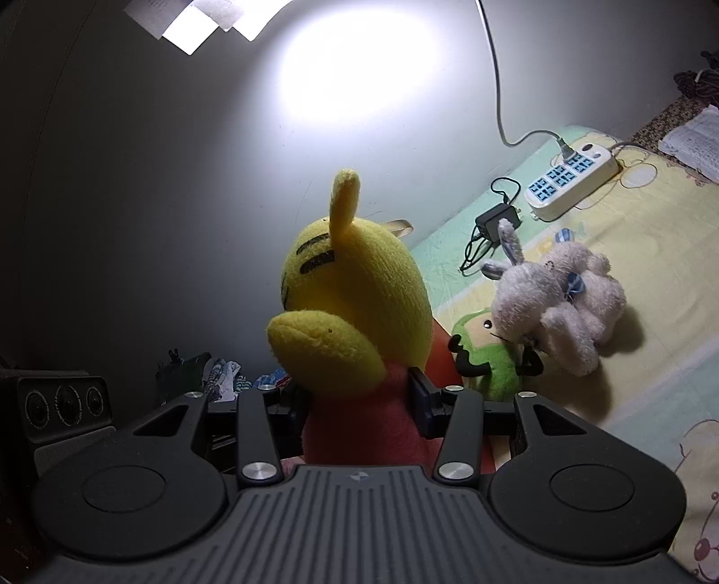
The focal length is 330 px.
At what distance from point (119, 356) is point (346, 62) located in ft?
4.419

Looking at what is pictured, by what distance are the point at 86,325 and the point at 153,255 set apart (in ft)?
2.060

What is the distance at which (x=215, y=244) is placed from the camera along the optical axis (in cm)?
82.3

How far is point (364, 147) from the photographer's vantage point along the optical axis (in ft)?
2.196

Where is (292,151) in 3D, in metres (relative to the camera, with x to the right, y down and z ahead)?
(-0.150, -0.309, 0.685)

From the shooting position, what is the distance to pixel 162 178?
28.61 inches

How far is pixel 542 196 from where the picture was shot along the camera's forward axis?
45.5 centimetres

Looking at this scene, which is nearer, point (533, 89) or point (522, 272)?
point (522, 272)

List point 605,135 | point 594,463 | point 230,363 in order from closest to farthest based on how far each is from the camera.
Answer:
point 594,463
point 605,135
point 230,363

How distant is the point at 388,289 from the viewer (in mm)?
127

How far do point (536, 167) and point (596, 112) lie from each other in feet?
0.817

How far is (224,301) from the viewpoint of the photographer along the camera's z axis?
0.920m

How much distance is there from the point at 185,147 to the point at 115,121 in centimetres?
25.9

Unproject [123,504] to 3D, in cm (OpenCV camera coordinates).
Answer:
(-4.1, 3.7, 3.8)

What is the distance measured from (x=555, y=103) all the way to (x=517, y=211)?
32.4 centimetres

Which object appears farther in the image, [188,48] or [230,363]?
[230,363]

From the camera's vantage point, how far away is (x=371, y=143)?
0.664 metres

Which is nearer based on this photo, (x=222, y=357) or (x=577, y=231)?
(x=577, y=231)

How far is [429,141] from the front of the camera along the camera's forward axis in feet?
2.137

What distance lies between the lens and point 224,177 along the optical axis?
723 mm

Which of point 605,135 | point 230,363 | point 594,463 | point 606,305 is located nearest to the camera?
point 594,463

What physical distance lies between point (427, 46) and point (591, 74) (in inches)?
15.42

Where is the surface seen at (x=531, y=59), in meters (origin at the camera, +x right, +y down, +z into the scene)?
(0.366, -0.496, 0.518)
